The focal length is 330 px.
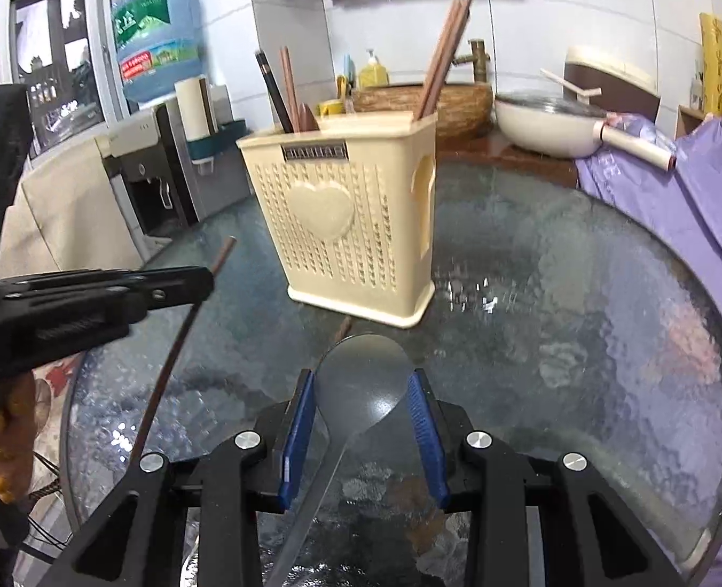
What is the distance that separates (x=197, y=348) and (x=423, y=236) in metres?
0.226

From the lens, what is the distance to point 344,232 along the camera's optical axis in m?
0.235

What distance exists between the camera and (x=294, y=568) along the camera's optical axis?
130 mm

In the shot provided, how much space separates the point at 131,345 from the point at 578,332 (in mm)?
441

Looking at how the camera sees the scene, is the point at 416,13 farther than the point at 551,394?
Yes

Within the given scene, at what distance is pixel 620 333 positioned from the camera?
0.222 m

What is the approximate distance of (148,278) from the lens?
132mm

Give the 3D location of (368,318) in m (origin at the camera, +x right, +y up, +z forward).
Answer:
(0.007, -0.022, 0.280)

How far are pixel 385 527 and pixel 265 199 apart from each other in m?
0.247

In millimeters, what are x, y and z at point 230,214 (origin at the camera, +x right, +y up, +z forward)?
(-230, 139, 537)

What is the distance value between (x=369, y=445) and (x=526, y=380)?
0.393ft

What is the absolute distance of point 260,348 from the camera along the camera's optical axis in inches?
10.69

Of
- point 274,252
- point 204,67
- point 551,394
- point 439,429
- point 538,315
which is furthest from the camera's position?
point 204,67

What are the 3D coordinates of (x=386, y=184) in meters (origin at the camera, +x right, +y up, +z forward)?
(0.016, 0.067, 0.194)

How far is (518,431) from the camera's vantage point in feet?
0.591

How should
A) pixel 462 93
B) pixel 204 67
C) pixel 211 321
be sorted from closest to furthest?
pixel 211 321
pixel 462 93
pixel 204 67

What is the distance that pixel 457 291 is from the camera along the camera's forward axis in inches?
11.68

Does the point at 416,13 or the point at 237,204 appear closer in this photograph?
the point at 237,204

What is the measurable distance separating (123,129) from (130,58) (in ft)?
0.733

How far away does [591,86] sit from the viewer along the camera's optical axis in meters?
0.565

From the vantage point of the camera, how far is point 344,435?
0.388 ft

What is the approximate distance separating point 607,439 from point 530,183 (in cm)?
47.1

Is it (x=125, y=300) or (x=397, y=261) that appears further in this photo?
(x=397, y=261)
